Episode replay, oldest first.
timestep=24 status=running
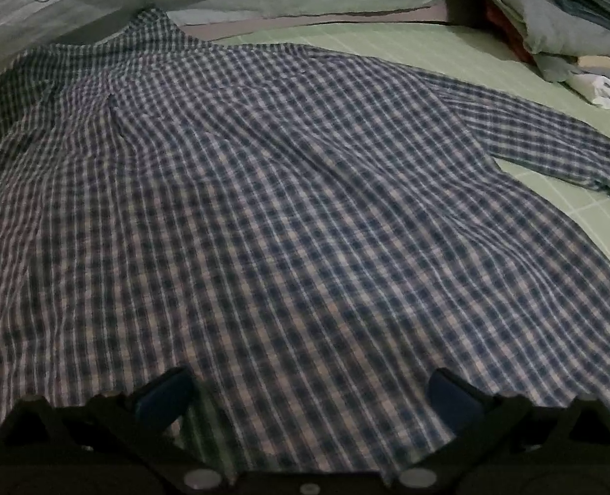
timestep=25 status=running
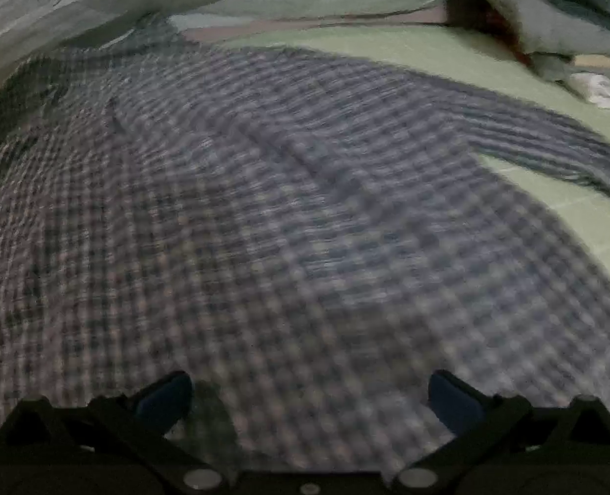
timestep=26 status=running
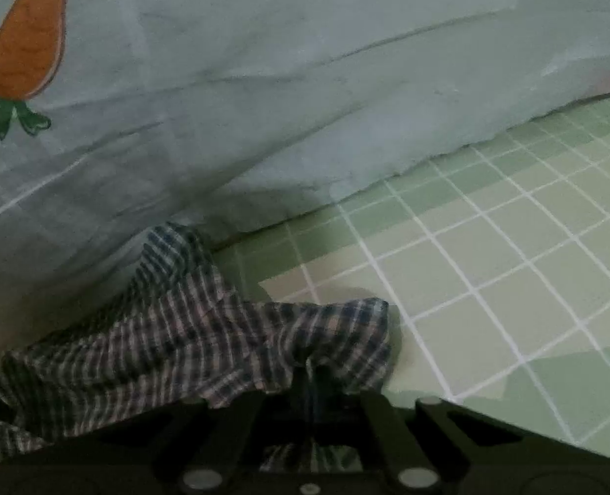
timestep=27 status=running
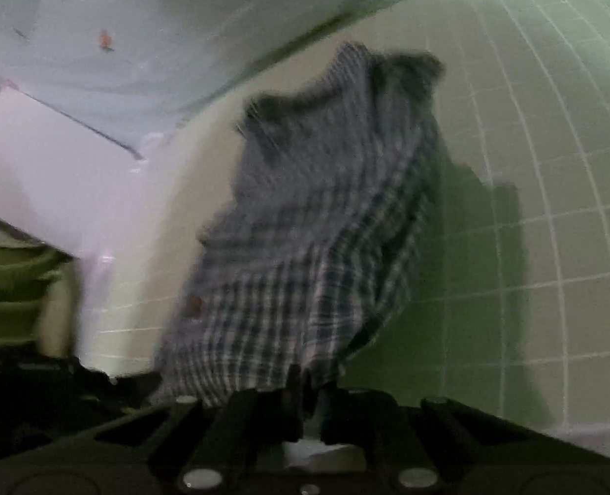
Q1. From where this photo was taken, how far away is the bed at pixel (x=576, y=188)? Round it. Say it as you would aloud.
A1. Nine inches

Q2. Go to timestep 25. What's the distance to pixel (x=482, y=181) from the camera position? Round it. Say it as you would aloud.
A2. Nine inches

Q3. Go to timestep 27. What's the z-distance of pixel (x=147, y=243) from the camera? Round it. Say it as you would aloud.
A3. Twenty-seven inches

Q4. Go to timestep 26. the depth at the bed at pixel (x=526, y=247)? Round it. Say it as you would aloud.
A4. Seven inches

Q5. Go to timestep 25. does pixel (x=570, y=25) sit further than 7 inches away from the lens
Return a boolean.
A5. True

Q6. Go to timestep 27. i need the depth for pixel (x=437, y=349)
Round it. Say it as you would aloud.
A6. Nine inches

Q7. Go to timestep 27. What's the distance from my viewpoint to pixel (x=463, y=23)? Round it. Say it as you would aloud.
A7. Sixteen inches

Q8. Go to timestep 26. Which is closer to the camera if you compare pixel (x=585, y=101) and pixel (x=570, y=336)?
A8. Pixel (x=570, y=336)

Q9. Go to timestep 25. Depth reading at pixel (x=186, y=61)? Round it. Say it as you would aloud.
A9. Fourteen inches

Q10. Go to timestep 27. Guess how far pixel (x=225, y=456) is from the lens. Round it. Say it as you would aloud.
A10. Two inches

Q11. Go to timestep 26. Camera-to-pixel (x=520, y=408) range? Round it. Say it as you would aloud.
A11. Five inches

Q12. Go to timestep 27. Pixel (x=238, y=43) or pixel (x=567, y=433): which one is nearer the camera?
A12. Pixel (x=567, y=433)

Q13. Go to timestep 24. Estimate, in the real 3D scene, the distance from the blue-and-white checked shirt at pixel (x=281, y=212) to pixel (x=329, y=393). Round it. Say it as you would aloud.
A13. Four inches

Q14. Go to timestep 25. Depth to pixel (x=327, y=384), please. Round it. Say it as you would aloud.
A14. Six inches

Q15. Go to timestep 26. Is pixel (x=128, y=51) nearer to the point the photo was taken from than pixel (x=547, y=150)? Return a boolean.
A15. True

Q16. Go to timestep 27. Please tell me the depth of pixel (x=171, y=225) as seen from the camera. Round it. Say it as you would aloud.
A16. Twenty-six inches

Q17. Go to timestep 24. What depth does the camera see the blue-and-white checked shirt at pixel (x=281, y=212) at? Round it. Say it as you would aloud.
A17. Eight inches

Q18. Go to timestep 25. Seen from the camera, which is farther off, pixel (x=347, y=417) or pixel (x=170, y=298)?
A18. Pixel (x=170, y=298)

